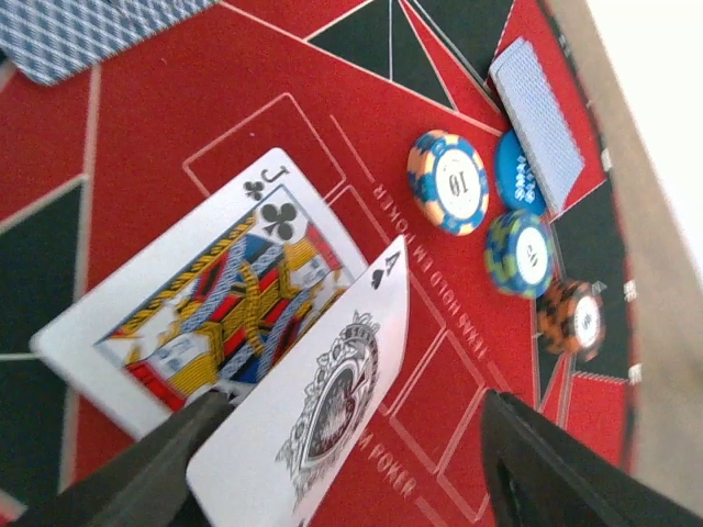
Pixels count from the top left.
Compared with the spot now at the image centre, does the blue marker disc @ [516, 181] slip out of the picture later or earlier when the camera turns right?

later

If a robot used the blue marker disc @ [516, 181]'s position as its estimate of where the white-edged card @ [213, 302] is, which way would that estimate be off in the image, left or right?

right

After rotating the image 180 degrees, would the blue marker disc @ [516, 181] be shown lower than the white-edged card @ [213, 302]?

yes

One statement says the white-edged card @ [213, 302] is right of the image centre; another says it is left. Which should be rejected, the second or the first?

the first

